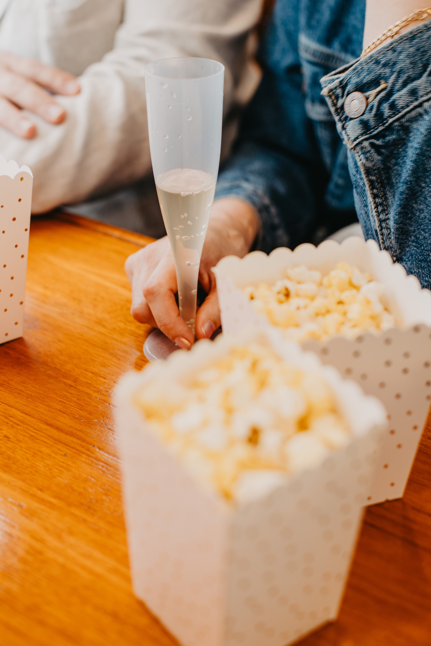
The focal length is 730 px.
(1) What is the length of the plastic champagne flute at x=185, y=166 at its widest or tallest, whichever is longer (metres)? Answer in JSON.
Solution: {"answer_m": 0.185}
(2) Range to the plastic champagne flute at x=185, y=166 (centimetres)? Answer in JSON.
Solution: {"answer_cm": 46.4}
